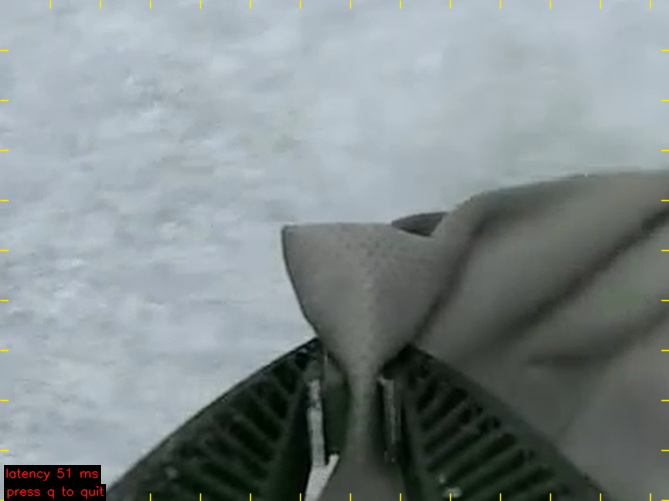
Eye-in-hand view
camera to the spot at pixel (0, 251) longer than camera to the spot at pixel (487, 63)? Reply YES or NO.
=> NO
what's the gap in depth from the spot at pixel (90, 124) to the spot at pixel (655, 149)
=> 62 mm
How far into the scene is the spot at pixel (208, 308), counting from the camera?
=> 251 mm
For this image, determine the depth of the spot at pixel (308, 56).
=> 270 mm
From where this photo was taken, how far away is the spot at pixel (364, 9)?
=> 279 mm
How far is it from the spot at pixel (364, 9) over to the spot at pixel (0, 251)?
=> 139 mm
